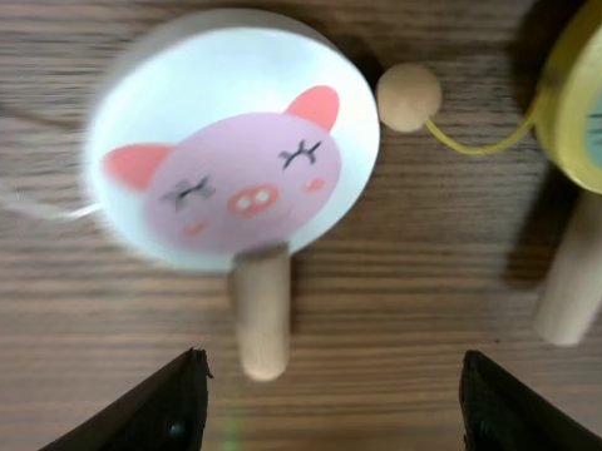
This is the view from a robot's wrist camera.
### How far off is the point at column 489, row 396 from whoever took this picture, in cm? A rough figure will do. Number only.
7

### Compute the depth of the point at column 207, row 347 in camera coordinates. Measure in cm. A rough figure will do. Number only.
14

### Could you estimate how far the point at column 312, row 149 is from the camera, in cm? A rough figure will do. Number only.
7

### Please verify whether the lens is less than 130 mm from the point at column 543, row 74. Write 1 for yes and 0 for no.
1

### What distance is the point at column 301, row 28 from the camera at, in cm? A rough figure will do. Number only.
6

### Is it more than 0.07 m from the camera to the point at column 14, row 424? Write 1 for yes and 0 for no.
1

